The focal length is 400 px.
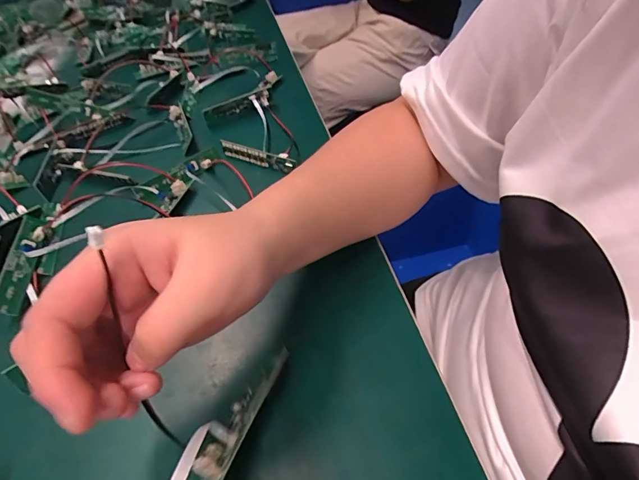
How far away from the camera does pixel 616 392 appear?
16.1 centimetres

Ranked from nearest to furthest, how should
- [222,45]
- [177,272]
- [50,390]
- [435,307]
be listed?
1. [50,390]
2. [177,272]
3. [435,307]
4. [222,45]

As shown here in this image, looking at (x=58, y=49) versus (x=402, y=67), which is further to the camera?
(x=402, y=67)

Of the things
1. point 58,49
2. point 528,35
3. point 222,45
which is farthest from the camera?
point 58,49

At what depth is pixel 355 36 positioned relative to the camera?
956mm

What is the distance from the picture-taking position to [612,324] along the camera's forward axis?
17.0cm

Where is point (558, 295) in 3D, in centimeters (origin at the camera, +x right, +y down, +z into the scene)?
(11.2, 2.6, 18.6)

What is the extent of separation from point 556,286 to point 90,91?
569mm

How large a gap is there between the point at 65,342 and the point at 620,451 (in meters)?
0.210

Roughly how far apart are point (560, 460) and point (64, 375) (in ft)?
0.796

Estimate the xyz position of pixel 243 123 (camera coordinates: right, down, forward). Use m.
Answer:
(-0.085, -0.131, 0.449)

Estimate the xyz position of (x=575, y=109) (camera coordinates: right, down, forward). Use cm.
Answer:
(12.2, -6.2, 19.1)

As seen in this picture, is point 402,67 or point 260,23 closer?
point 260,23

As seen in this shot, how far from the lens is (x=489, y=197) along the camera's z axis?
31.5cm

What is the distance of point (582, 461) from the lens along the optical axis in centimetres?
19.5

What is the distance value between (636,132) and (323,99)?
3.003 feet

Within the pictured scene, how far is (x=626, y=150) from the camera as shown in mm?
170

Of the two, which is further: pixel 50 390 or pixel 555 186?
pixel 555 186

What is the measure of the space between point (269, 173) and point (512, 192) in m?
0.229

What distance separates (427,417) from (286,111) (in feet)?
1.241

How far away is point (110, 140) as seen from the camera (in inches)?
17.37

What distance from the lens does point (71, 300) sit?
0.145 metres

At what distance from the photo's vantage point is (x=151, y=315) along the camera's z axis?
0.153 metres
